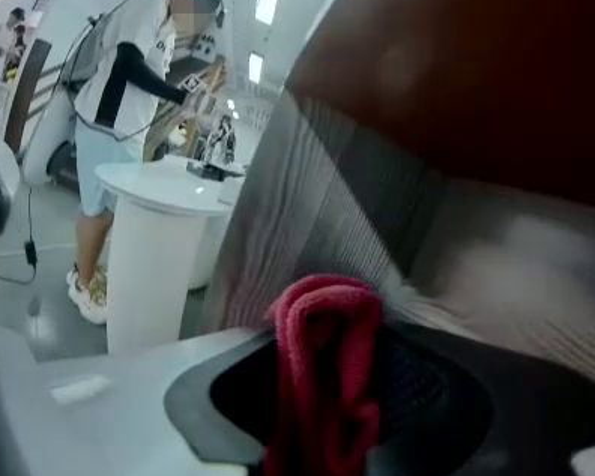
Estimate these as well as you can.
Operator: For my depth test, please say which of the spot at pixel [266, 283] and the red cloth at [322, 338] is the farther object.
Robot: the spot at pixel [266, 283]
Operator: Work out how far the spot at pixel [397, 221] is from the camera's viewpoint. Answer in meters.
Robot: 0.142 meters
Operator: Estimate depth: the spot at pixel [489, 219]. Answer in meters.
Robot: 0.106 meters
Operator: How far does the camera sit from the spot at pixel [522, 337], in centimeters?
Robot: 7.5 centimeters
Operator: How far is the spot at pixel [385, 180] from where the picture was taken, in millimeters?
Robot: 129 millimeters
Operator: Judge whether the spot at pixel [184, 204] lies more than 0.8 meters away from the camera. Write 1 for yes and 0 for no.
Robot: 0
